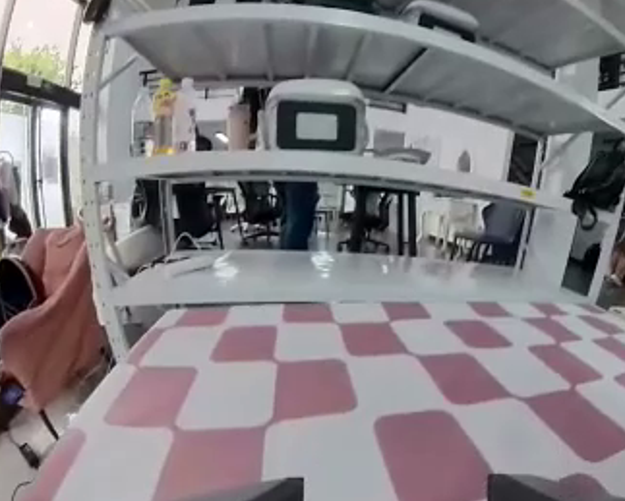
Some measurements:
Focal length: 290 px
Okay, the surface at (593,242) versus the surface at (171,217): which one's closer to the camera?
surface at (171,217)
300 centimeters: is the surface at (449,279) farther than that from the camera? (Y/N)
N.
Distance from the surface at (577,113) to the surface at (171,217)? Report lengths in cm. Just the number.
185.1
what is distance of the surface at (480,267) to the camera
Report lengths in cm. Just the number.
136.2
